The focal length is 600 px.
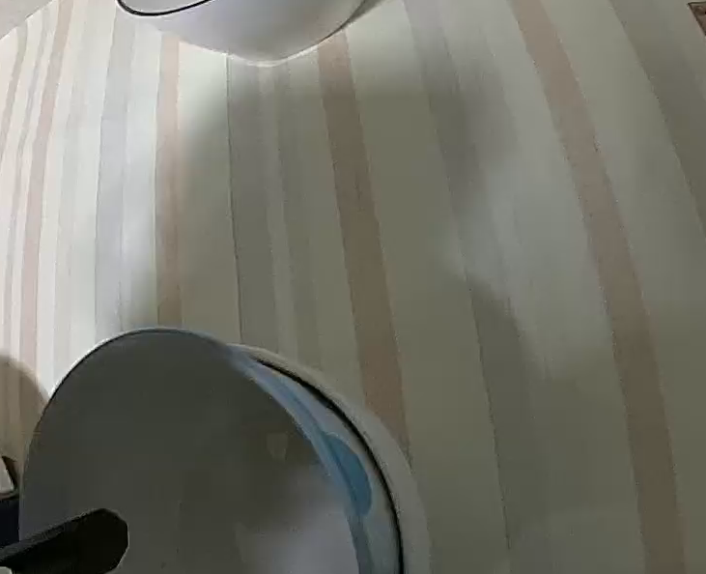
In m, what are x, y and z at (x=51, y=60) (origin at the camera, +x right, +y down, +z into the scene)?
(-0.185, -0.155, 0.324)

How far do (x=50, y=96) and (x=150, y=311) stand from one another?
18.1 cm

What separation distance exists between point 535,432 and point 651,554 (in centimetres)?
4.9

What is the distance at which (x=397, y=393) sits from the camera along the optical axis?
181 mm

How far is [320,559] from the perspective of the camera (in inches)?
5.90

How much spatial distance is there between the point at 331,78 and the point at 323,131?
0.084ft

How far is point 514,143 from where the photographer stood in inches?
7.49

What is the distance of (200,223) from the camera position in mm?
231

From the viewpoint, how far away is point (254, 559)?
155 millimetres

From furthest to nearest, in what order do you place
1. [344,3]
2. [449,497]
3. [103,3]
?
[103,3] > [344,3] > [449,497]

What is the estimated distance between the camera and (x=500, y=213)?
18.5 cm

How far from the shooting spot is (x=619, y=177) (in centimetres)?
17.4

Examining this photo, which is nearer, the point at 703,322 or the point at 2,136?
the point at 703,322

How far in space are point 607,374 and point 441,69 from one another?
0.124 meters

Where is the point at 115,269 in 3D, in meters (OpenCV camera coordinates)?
(-0.102, -0.012, 0.244)

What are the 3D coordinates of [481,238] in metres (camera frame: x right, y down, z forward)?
(0.040, -0.016, 0.185)

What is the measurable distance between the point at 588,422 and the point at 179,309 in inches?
5.98

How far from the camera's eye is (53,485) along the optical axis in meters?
0.140

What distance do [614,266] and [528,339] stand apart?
0.115 feet

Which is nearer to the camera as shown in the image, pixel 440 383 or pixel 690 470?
pixel 690 470

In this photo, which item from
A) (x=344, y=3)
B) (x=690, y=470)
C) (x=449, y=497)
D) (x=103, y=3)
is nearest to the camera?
(x=690, y=470)

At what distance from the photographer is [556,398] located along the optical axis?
0.532 ft
